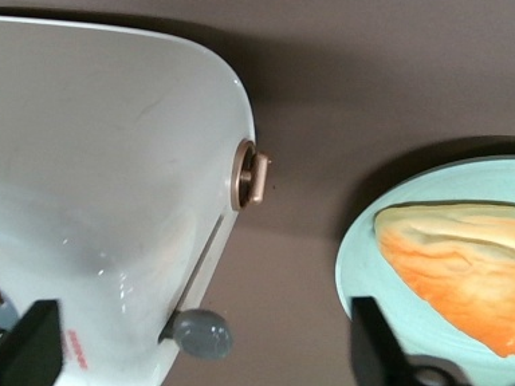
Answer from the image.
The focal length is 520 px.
Held up as a printed transparency and seen from its reverse side, which side of the button @ [204, 334] would the toaster @ [36, 160] be on, left or right?
A. left
B. right

B

If the image were flipped only top to bottom, which side of the button @ [204, 334] would the toaster @ [36, 160] be on, right or left?
A. left
B. right

A

